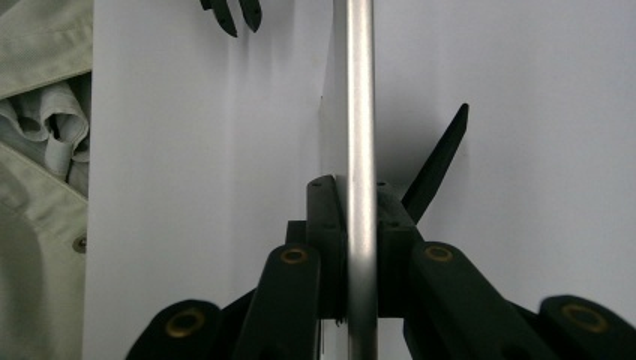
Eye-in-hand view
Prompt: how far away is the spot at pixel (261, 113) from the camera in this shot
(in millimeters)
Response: Around 234 millimeters.

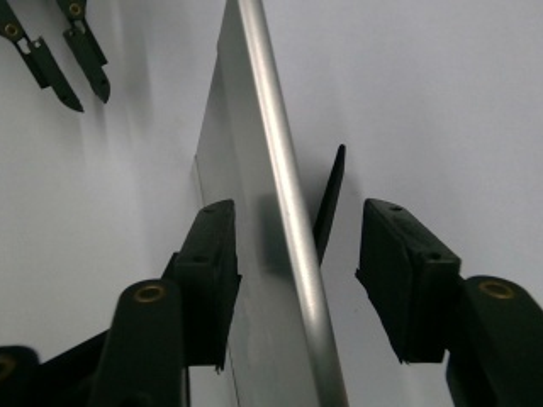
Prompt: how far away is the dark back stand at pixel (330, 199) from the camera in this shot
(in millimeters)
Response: Around 220 millimeters.

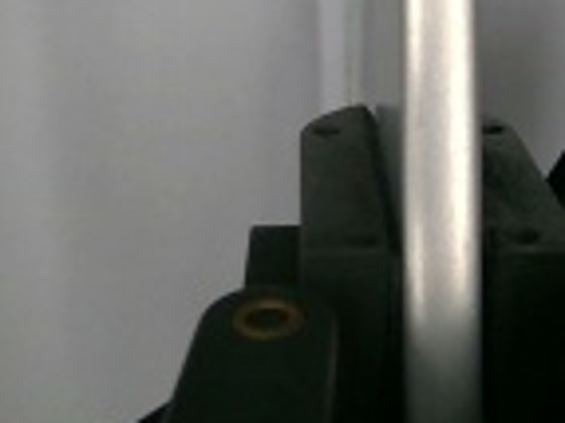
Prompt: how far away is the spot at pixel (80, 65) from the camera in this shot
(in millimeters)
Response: Around 259 millimeters.

